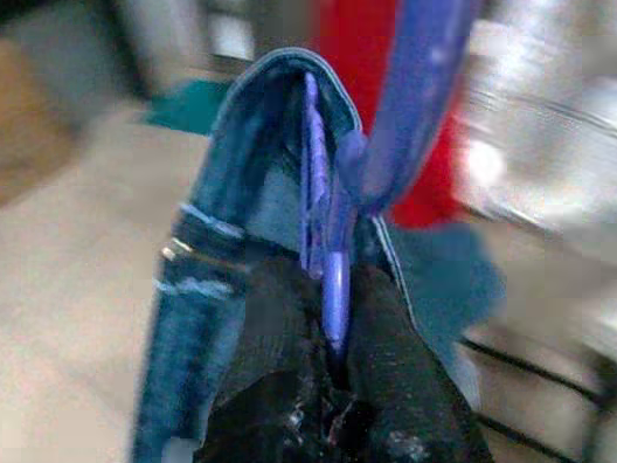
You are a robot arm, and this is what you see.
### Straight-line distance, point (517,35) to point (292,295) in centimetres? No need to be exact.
44 centimetres

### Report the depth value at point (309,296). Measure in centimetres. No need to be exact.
8 centimetres

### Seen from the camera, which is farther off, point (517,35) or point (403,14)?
point (517,35)

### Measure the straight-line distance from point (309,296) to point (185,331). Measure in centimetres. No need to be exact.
14 centimetres

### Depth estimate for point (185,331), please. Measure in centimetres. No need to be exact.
20 centimetres

